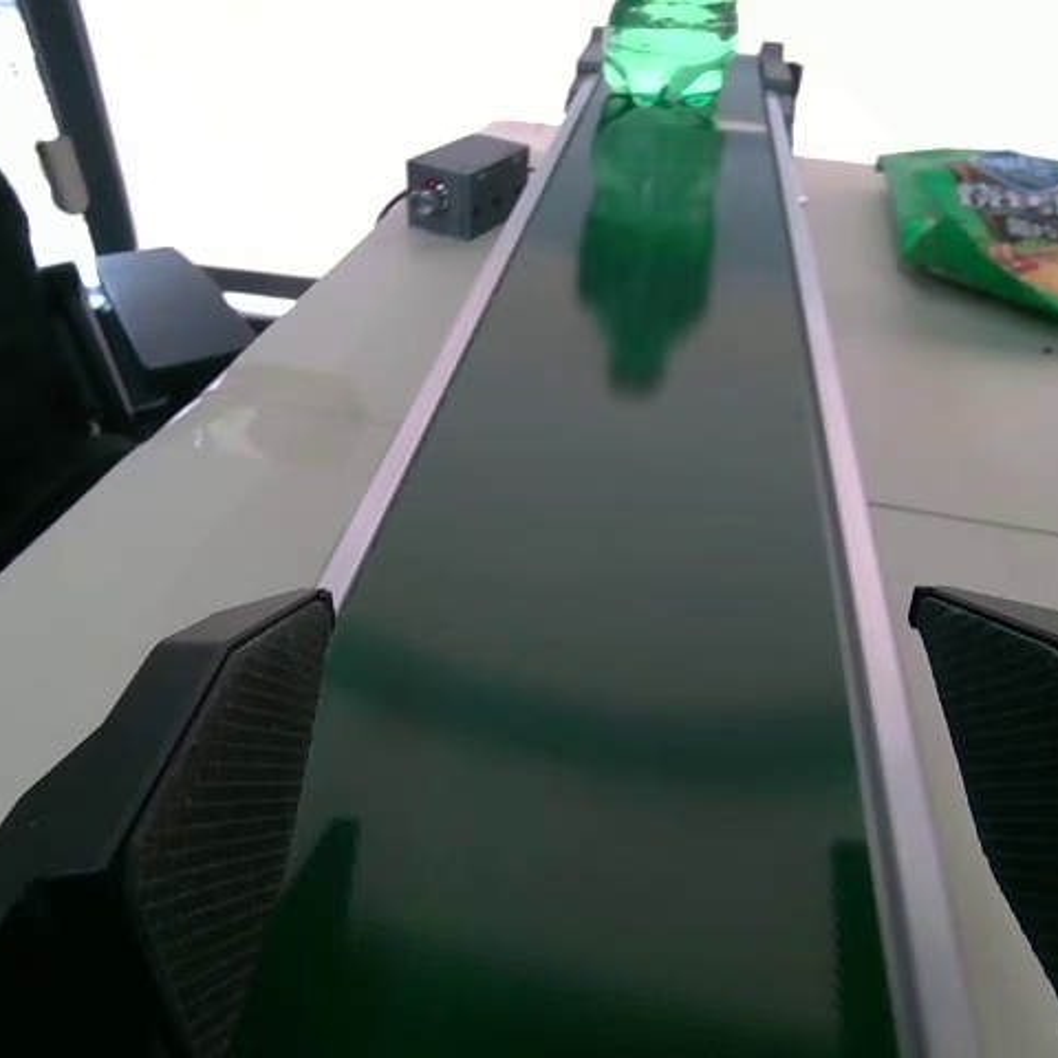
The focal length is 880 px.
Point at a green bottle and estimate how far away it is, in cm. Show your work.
Location: (668, 49)
Endpoints: (605, 52), (732, 52)
Apparent size = 732 - 605 = 127 px
True size ≈ 5.9 cm
Depth = focal length × true size / apparent size = 880 × 5.9 / 127 = 40.9 cm
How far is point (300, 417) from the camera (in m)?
0.312
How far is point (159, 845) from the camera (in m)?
0.061
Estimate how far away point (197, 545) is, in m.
0.256
